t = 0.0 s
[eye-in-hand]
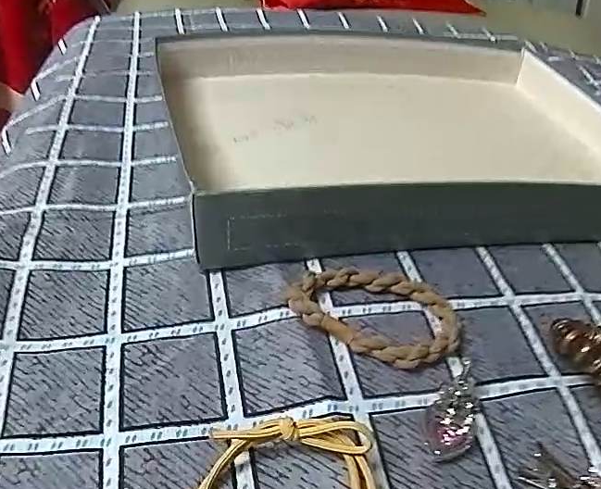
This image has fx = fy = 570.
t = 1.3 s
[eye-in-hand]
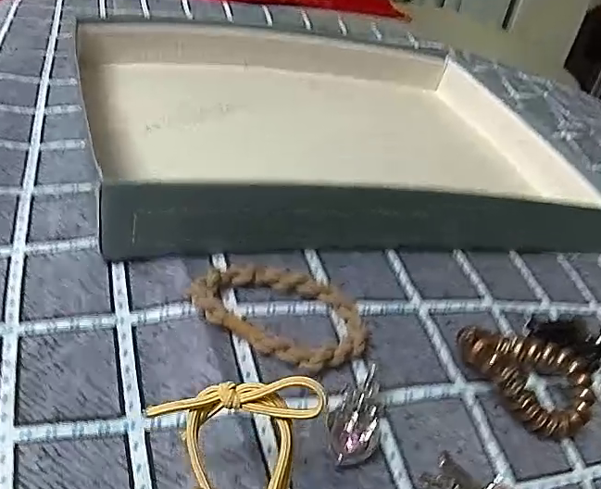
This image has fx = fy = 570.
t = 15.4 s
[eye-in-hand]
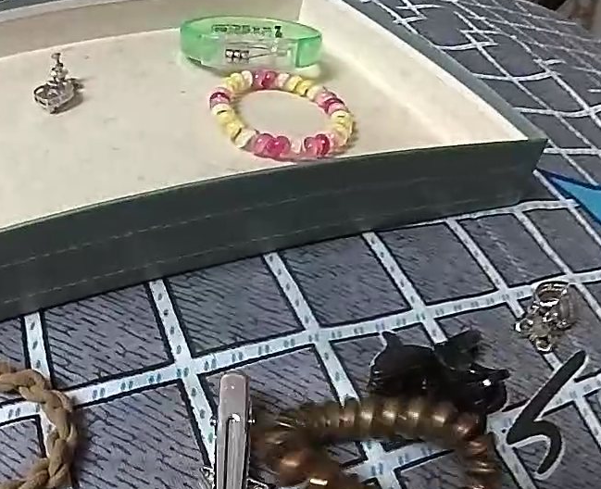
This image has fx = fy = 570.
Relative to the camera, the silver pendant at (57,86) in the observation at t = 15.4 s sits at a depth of 24.3 centimetres.
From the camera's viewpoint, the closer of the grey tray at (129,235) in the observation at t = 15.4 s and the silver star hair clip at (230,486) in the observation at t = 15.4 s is the silver star hair clip.
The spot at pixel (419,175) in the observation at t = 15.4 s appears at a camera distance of 19.8 centimetres.
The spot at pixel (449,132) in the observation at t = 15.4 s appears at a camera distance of 27.2 centimetres.
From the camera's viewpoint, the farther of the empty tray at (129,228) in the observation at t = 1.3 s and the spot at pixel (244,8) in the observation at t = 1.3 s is the spot at pixel (244,8) in the observation at t = 1.3 s.
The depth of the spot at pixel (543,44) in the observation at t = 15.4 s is 47.6 centimetres.
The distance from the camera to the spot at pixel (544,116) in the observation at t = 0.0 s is 39.7 centimetres.
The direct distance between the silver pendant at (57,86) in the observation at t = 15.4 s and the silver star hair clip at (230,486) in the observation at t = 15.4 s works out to 20.4 centimetres.
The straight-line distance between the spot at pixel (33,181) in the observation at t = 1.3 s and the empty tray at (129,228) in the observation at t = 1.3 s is 7.8 centimetres.
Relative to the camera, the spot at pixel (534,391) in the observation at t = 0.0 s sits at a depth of 18.6 centimetres.
